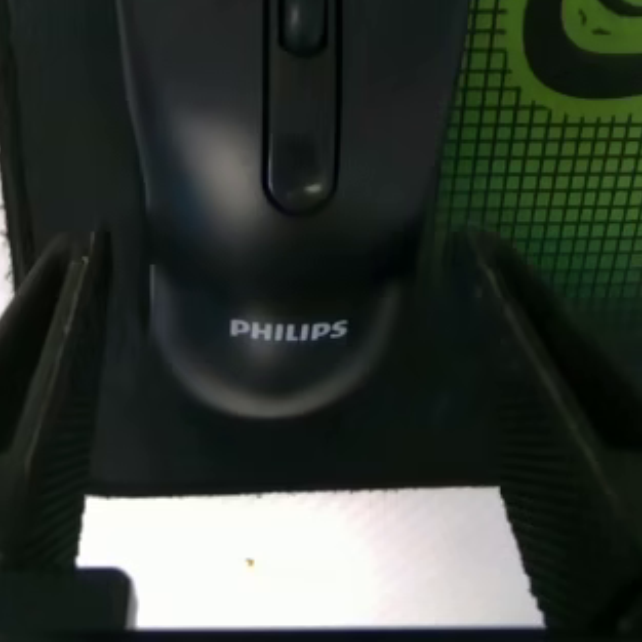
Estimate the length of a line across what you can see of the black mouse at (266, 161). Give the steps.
Physical size: about 4.8 cm
Endpoints: (142, 161), (437, 161)
Size in the image = 437 - 142 = 295 px
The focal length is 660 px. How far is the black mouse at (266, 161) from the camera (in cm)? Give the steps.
Distance = focal length * physical size / size in the image = 660 * 4.8 / 295 = 10.7 cm
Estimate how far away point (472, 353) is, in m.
0.158
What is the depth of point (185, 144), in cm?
10.3
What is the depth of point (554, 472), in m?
0.084
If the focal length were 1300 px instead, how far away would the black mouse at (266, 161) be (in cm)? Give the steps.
Distance = focal length * physical size / size in the image = 1300 * 4.8 / 295 = 21.2 cm
